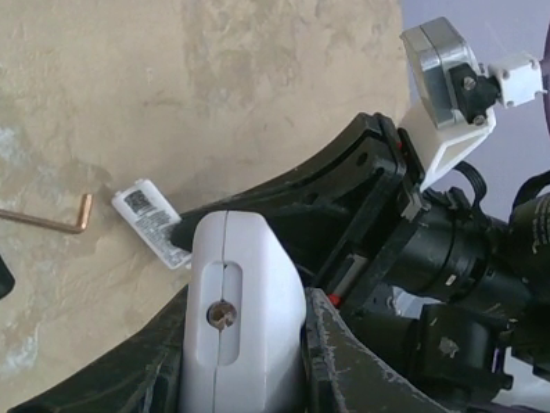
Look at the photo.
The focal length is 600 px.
(1) Which is farther away in this picture, the spot at (45,112) or the spot at (223,110)?
Solution: spot at (223,110)
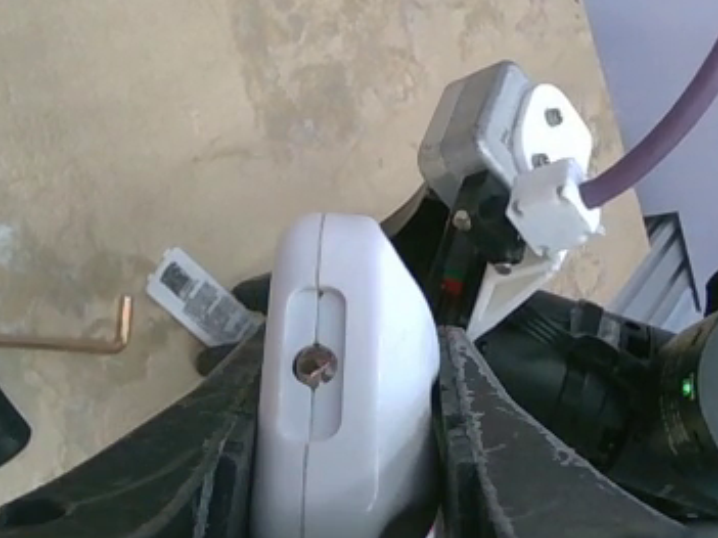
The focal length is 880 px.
(2) Which is farther away in this picture, the spot at (534,318) or the spot at (82,491)?
Solution: spot at (534,318)
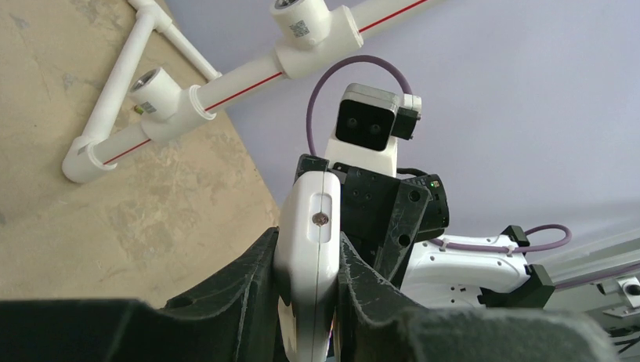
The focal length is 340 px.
(3) Which is farther away in this picture, the spot at (126,200) or the spot at (303,264)?
Solution: spot at (126,200)
